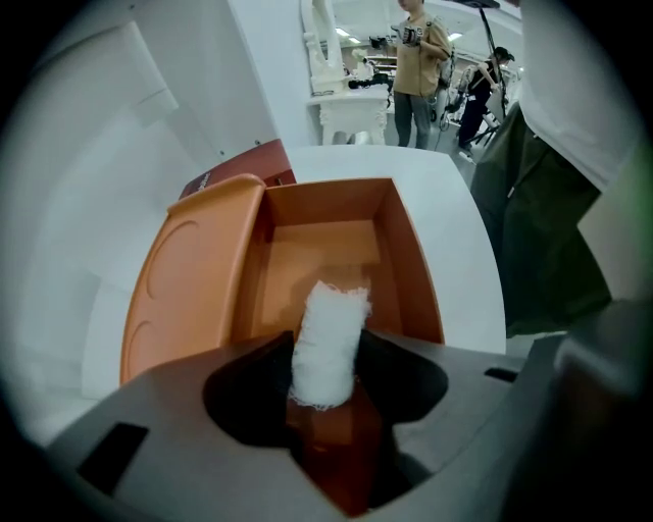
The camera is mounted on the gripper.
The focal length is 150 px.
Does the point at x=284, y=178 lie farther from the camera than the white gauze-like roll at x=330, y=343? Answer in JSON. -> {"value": true}
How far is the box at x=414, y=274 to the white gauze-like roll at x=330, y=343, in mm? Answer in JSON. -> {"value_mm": 72}
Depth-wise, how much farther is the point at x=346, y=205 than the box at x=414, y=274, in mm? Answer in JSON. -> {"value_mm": 50}
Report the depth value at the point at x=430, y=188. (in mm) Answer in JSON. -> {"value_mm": 191}
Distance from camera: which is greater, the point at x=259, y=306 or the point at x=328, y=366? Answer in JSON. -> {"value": "point at x=259, y=306"}
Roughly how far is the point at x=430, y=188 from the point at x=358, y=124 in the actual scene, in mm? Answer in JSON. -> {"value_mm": 936}
